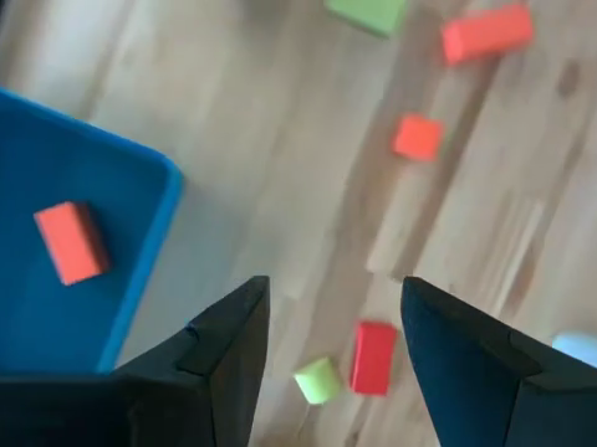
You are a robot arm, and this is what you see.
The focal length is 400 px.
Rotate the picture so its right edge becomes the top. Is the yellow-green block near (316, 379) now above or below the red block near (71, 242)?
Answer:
above
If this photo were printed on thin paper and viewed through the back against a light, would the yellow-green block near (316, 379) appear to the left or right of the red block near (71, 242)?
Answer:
left
